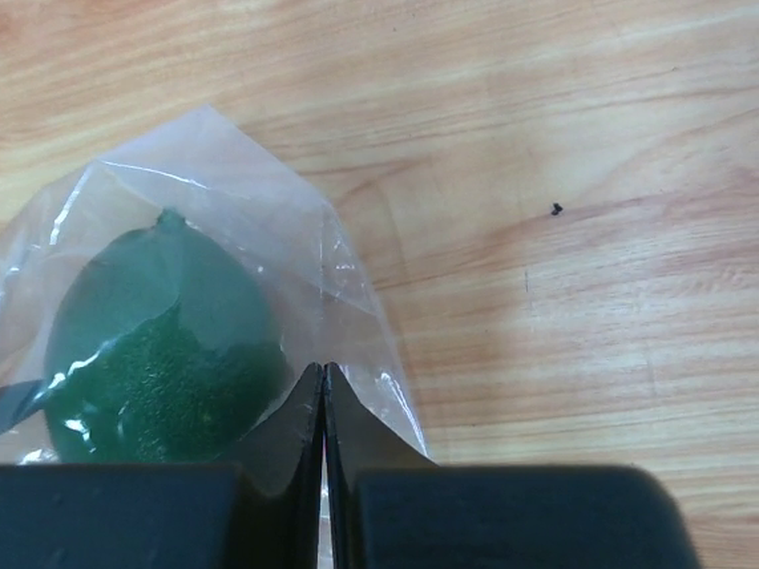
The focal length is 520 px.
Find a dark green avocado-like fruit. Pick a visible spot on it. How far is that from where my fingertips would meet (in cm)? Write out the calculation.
Where the fingertips would meet: pixel (324, 382), depth ≈ 14.9 cm
Dark green avocado-like fruit: pixel (166, 360), depth ≈ 12.9 cm
Forward = object depth − fingertip depth = 12.9 − 14.9 = -2.0 cm
Right of the fingertips ≈ -3.9 cm
Down from the fingertips ≈ -0.8 cm
Total distance = √(forward² + right² + down²) = √((-2.0)² + (-3.9)² + (-0.8)²) = 4.5 cm
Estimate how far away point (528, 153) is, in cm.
13.9
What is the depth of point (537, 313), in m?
0.146
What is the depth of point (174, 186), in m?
0.172
